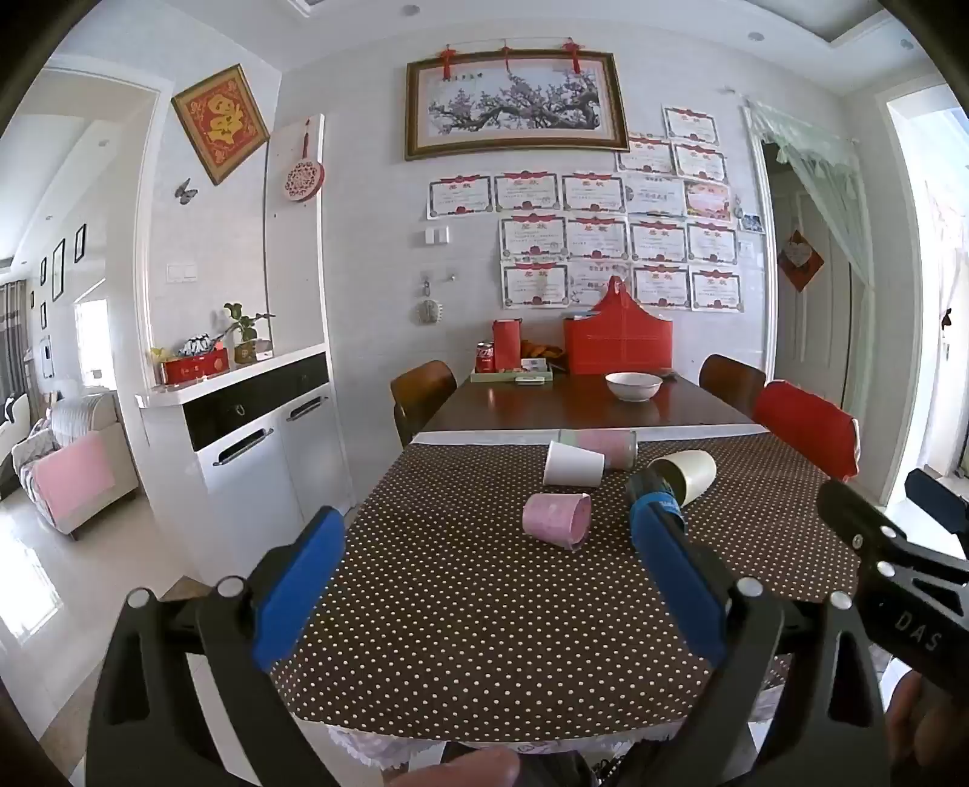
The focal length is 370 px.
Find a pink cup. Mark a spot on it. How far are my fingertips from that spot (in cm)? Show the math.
Where the fingertips would meet: pixel (486, 501), depth ≈ 13.1 cm
Pink cup: pixel (556, 520), depth ≈ 41.5 cm
Ahead = object depth - fingertip depth = 41.5 - 13.1 = 28.4 cm
Right of the fingertips ≈ 8.1 cm
Down from the fingertips ≈ 10.0 cm
Distance = sqrt(ahead^2 + right^2 + down^2) = sqrt(28.4^2 + 8.1^2 + 10.0^2) = 31.2 cm
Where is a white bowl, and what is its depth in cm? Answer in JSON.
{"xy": [627, 391], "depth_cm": 100.1}
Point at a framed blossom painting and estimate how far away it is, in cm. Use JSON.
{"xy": [516, 97], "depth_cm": 125.1}
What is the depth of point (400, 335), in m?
1.637
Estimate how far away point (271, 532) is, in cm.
120.2
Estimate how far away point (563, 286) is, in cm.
149.6
